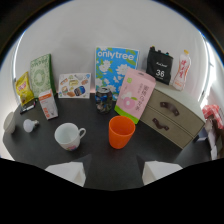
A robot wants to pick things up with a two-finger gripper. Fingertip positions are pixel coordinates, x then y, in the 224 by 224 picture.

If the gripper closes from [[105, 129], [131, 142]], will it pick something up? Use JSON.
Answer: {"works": true}

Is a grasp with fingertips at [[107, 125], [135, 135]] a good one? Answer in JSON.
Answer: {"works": true}

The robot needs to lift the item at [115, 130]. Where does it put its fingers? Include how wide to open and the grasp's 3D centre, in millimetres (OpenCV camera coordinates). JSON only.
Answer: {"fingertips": [[106, 127], [135, 135]], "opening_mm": 90, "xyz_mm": [25, 57, 253]}

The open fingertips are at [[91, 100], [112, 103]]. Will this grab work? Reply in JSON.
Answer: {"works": false, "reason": "slips"}

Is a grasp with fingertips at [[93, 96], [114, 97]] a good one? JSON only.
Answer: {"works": true}

